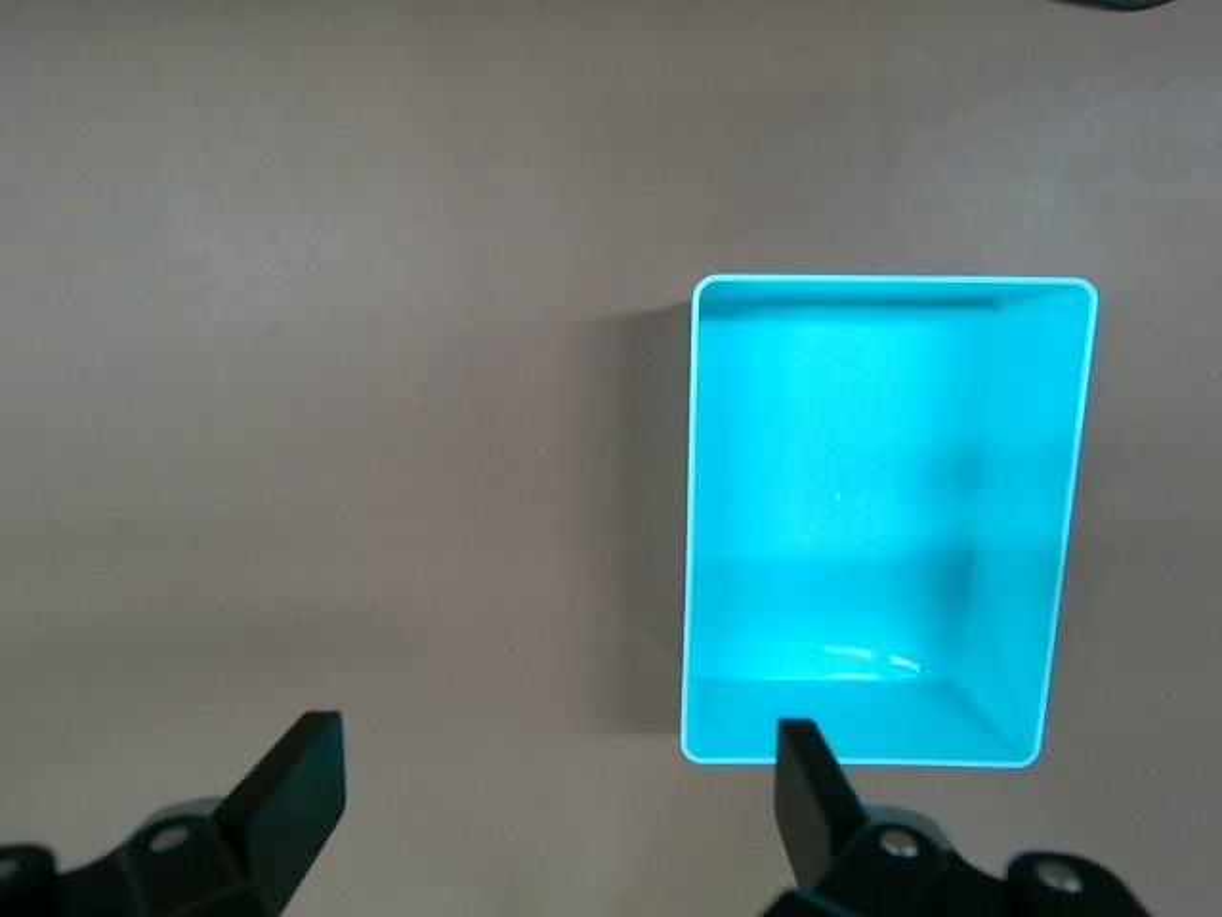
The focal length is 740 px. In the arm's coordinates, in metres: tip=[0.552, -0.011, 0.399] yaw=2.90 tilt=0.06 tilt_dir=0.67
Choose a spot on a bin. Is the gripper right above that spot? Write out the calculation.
Bin: pixel (1060, 514)
Spot straight below the gripper: (615, 454)
Error right in the picture ~ 0.282 m
Error up in the picture ~ -0.027 m
Picture right, in the arm's axes = (cos(yaw), sin(yaw)) = (cos(2.90), sin(2.90)) = (-0.971, 0.239)
Picture up, in the arm's axes = (-sin(yaw), cos(yaw)) = (-0.239, -0.971)
Move = error right * picture right + error up * picture up = 0.282 * (-0.971, 0.239) + (-0.027) * (-0.239, -0.971) = (-0.267, 0.094) m
Target = tip + move = (0.552, -0.011) + (-0.267, 0.094) = (0.285, 0.083) m
Length of the move = sqrt((-0.267)**2 + 0.094**2) = 0.283 m
Lined up (within 0.02 m)? 0.283 >= 0.02, so no
